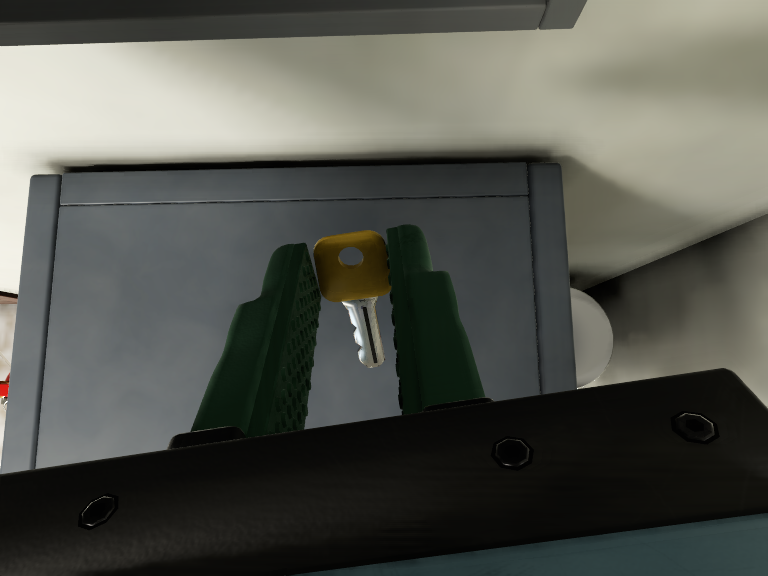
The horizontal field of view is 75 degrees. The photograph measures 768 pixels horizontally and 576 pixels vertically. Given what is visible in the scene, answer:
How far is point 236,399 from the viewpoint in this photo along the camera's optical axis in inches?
3.65

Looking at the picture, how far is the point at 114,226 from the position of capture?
0.426 metres

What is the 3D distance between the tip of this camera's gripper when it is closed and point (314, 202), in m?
0.284

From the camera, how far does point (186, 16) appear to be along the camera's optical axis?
0.529 ft

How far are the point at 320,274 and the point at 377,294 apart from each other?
0.061ft

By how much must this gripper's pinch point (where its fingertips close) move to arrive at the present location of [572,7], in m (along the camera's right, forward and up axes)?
(0.069, 0.006, 0.081)

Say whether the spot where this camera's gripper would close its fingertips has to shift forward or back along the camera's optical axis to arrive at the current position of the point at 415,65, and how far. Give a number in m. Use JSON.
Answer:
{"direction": "forward", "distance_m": 0.156}

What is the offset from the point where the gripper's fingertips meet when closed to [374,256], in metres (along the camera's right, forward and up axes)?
(0.007, -0.003, 0.002)

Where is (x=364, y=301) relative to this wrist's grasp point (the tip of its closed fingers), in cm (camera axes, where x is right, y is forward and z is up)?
(0.3, 0.5, -1.2)

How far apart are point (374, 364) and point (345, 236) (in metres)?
0.049

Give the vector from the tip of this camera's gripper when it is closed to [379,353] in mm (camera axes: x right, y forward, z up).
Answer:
(8, 16, -29)

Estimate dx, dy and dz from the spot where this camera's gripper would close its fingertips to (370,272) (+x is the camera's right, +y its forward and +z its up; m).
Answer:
(0.005, -0.001, -0.003)

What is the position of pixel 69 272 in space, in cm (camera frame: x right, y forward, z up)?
(-26.3, 42.1, 1.3)

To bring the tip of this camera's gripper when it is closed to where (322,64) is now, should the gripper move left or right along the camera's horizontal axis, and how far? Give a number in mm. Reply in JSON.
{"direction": "left", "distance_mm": 28}

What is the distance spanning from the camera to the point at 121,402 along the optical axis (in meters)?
0.403

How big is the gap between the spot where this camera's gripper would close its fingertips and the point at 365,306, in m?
0.015

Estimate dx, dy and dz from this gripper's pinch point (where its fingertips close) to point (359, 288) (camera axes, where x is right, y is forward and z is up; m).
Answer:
(0.002, 0.002, -0.008)

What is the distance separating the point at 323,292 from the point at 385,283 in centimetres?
1.9

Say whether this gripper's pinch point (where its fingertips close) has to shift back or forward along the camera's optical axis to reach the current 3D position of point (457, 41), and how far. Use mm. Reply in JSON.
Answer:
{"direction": "forward", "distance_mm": 134}

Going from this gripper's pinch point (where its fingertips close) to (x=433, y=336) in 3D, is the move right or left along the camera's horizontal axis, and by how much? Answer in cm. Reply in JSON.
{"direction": "right", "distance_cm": 1.9}
